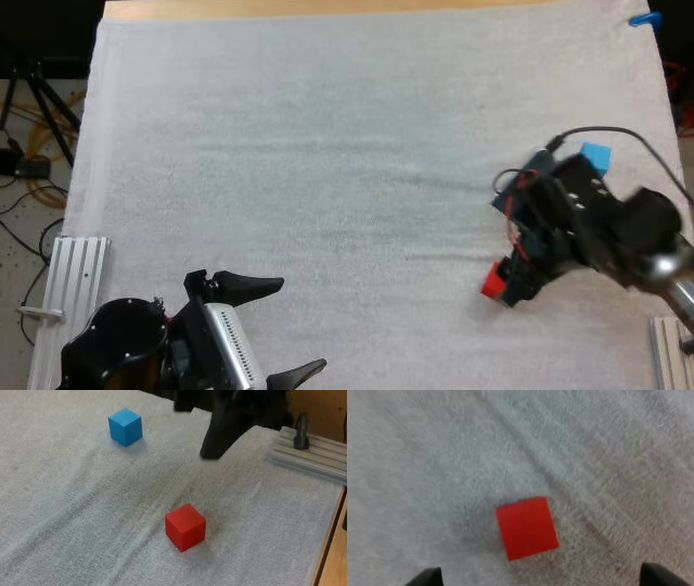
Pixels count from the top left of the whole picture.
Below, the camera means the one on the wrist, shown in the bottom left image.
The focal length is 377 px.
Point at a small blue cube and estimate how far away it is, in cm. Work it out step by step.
Location: (125, 426)
Endpoints: (117, 411), (133, 442)
Span in pixels = sqrt((133 - 117)^2 + (442 - 411)^2) = 35 px
Physical span: about 6.1 cm
Depth = focal length * physical span / span in pixels = 377 * 6.1 / 35 = 65.7 cm
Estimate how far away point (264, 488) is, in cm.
58.8
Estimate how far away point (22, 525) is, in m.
0.553
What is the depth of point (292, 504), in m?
0.564
